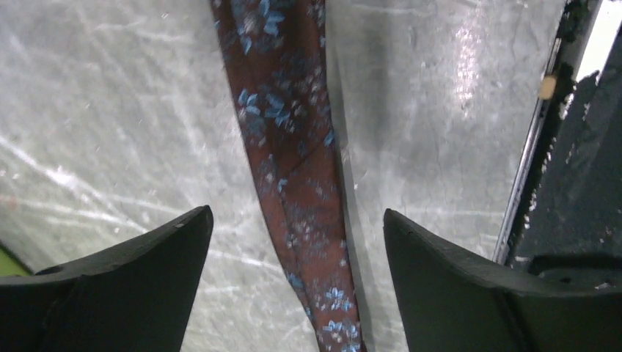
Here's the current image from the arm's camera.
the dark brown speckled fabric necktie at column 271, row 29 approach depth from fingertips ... 4.3 centimetres
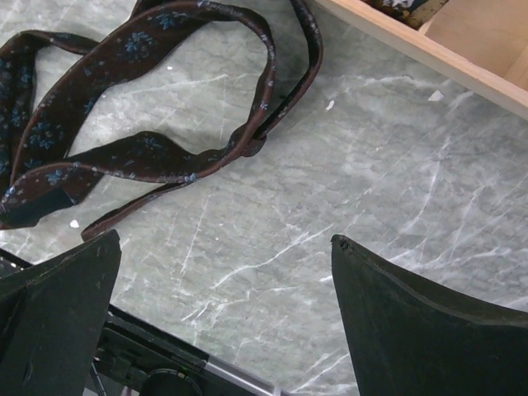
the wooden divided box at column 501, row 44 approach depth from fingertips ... 15.1 centimetres
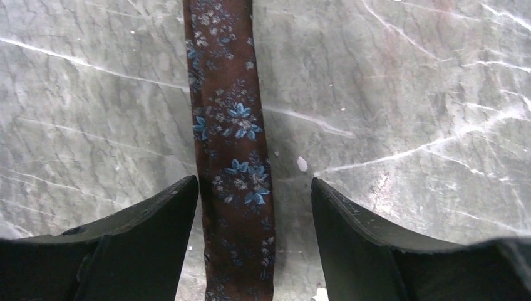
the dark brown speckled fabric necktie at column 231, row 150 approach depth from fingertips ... 0.9 centimetres
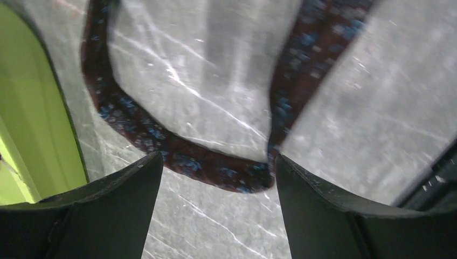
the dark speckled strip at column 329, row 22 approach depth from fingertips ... 6.8 centimetres
